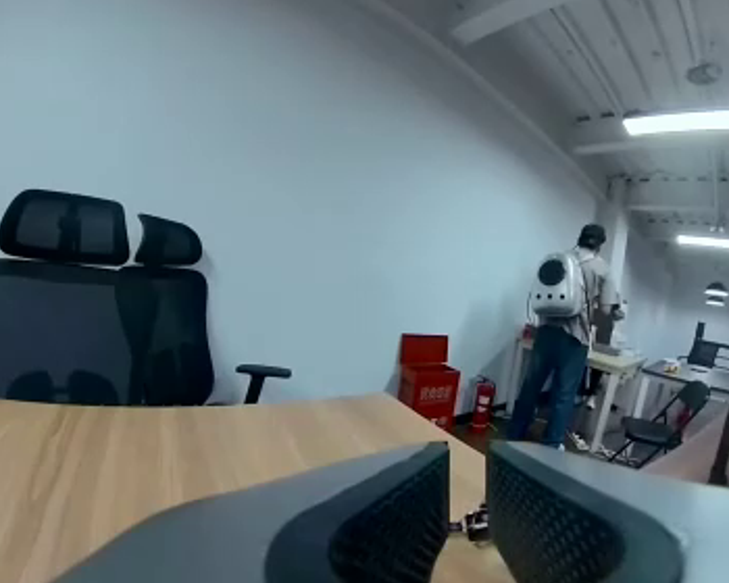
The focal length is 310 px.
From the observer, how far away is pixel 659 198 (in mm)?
1999

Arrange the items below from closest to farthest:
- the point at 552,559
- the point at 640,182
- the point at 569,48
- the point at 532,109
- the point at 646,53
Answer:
the point at 552,559 < the point at 646,53 < the point at 569,48 < the point at 532,109 < the point at 640,182

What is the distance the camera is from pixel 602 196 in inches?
88.26

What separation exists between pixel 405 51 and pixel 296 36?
0.499 m

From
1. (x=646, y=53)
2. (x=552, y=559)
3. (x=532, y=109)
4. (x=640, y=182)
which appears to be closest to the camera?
(x=552, y=559)

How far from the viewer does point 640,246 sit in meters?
2.772

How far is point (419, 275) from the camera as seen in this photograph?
1574mm

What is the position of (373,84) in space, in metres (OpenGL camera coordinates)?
(-0.009, 0.904, -1.275)

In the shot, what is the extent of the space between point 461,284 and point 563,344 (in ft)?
2.313

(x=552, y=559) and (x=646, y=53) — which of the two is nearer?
(x=552, y=559)

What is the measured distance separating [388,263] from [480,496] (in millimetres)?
1148

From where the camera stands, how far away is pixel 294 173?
1245 mm

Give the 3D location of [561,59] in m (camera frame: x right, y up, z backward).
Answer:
(0.986, 1.344, -1.285)

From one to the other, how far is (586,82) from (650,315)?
2.976 m

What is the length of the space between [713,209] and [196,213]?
358.8cm

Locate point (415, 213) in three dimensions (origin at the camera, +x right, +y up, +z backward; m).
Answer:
(0.233, 0.379, -1.494)

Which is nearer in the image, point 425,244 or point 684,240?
point 425,244

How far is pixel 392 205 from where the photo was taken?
1.438 metres

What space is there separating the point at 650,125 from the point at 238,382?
2186 millimetres

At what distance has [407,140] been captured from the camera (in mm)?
1395

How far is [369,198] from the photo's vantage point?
1.387 m

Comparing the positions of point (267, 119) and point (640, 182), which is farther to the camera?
point (640, 182)

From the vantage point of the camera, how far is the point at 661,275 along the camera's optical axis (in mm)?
2588
